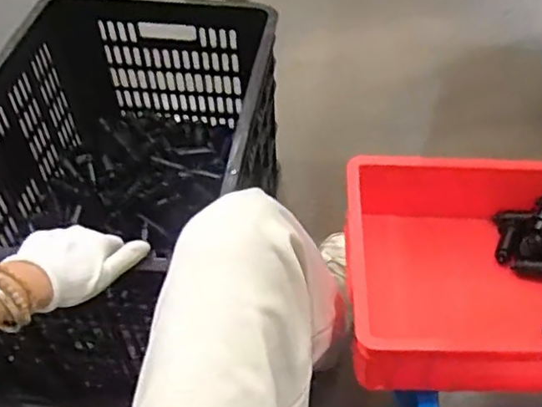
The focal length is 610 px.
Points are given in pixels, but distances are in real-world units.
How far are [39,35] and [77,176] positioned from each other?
0.698 feet

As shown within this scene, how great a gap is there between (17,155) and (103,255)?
396 mm

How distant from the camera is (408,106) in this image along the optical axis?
4.499ft

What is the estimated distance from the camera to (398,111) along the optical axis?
4.483 ft

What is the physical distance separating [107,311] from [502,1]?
1.350 m

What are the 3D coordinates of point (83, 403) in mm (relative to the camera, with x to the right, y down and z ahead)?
(-253, 272, 832)

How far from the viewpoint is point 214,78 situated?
106.2 cm

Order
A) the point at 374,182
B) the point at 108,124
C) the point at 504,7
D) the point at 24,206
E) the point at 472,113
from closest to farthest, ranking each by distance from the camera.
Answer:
the point at 374,182
the point at 24,206
the point at 108,124
the point at 472,113
the point at 504,7

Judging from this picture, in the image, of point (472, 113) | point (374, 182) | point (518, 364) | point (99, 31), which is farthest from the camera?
point (472, 113)

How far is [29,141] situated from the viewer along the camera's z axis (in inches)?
37.28

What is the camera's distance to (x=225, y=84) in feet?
3.491

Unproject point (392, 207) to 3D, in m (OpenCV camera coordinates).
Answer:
(0.148, 0.006, 0.734)

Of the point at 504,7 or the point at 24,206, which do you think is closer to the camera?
the point at 24,206

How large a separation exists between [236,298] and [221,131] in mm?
696

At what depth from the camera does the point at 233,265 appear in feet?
1.492

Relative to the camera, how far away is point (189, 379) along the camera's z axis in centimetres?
43.9

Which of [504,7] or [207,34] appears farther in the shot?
[504,7]

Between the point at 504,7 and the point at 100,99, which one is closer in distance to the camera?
the point at 100,99

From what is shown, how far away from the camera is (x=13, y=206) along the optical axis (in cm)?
90.7

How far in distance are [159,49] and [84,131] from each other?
214 mm

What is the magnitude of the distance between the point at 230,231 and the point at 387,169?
0.299 meters

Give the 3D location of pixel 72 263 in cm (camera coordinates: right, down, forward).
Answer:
(-18.0, 5.7, 57.5)

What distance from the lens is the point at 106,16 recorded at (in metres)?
1.012
